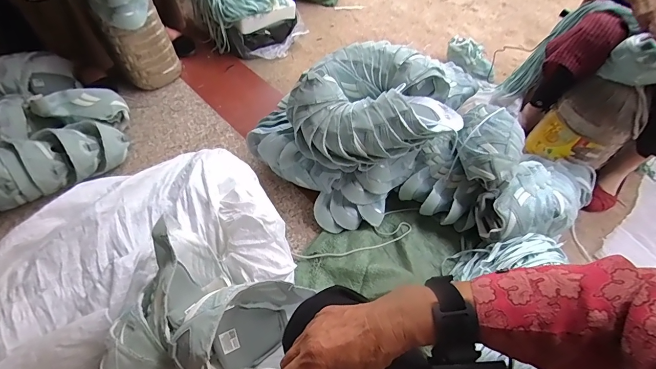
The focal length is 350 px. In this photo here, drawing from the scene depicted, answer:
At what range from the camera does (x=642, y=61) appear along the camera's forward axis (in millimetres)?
891

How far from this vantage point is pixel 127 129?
113.0cm

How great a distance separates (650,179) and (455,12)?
4.363 feet

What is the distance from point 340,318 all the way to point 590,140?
0.967 metres

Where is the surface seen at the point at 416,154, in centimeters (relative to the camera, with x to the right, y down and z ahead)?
(23.1, -7.8, 90.9)

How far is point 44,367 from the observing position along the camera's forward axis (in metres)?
0.473

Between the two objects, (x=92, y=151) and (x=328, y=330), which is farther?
(x=92, y=151)

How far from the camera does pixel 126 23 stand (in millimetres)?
1045

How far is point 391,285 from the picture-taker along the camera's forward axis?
0.774 metres

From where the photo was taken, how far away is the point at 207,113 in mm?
1186

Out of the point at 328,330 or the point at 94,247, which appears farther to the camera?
the point at 94,247

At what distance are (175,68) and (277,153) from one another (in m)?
0.643

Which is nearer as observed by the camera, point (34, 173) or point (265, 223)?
point (265, 223)

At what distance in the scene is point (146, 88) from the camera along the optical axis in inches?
48.88

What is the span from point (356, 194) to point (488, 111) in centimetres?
39.7

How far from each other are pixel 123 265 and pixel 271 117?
0.600 meters

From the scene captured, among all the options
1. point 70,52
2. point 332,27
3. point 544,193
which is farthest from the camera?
point 332,27

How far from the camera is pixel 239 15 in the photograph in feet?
4.204

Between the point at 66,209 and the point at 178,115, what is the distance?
1.903 ft

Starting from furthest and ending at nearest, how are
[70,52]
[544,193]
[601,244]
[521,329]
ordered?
[70,52], [601,244], [544,193], [521,329]

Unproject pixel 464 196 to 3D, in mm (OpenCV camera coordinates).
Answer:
(337, 30, 856)

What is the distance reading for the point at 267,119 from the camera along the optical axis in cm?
103.2

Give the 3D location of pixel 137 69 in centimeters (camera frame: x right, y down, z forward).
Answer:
(-64.7, -39.2, 117.9)
